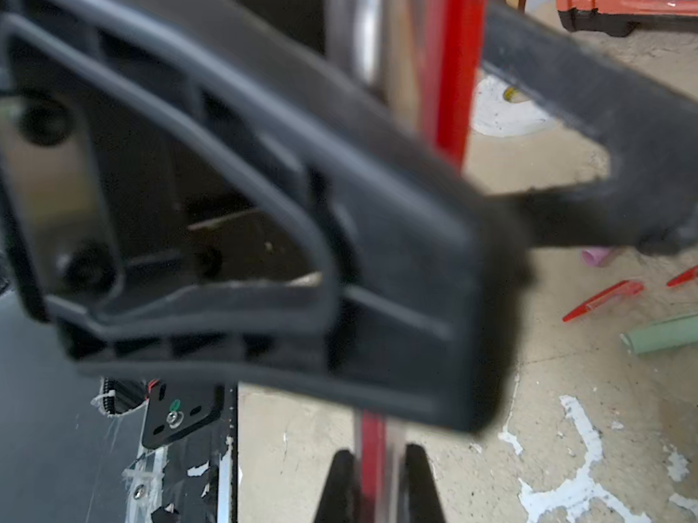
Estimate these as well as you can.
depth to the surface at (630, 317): 27 centimetres
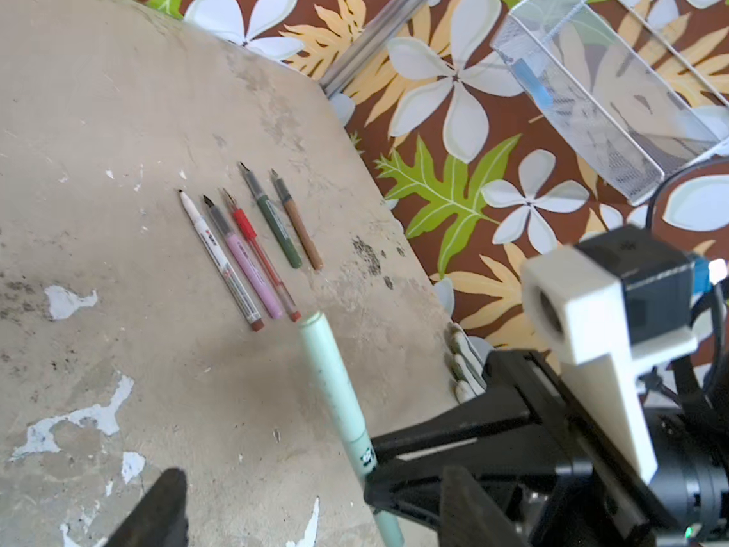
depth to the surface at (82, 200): 28 centimetres
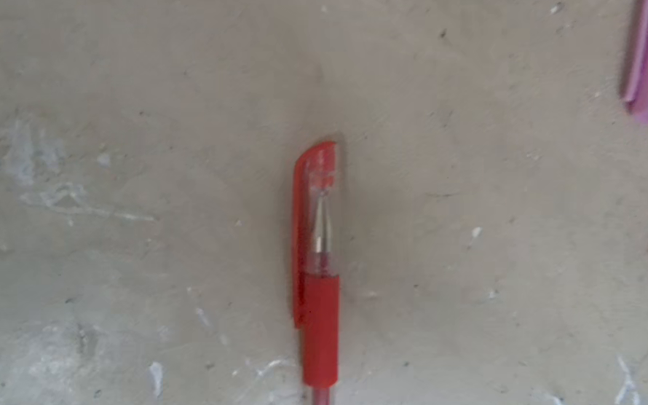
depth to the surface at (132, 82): 14 centimetres
